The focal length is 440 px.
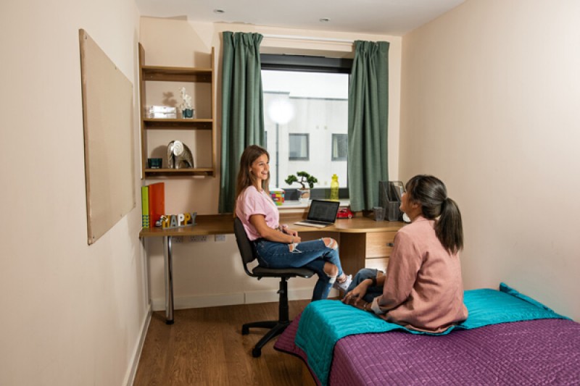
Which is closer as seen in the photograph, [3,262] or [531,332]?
[3,262]

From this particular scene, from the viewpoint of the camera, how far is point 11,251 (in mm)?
1012

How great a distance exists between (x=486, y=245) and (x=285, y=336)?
4.92 ft

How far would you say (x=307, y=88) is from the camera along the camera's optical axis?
13.5 feet

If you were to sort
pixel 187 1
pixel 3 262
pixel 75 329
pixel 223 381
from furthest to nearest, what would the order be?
pixel 187 1 > pixel 223 381 > pixel 75 329 > pixel 3 262

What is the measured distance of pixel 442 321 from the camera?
218 centimetres

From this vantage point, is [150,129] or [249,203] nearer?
[249,203]

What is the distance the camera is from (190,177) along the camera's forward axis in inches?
148

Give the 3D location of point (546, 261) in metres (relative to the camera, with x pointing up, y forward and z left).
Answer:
(-0.39, 2.53, -1.47)

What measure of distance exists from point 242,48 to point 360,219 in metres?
1.80

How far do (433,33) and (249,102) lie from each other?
1608 mm

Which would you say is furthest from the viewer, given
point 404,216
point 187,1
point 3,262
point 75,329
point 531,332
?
point 404,216

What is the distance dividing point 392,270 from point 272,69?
2488 mm

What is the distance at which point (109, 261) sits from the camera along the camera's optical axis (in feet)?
7.02

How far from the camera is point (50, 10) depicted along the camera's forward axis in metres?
1.32

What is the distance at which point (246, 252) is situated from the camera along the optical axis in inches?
118

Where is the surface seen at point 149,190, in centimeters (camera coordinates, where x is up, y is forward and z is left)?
(2, 334, 106)

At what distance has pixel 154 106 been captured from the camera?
3531mm

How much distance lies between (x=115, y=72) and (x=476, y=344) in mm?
2249

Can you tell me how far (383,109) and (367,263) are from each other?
55.5 inches

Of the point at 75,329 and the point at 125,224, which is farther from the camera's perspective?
the point at 125,224

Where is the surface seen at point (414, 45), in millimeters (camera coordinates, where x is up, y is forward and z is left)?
(1306, 3891, -1098)

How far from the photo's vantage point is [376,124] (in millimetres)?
3965
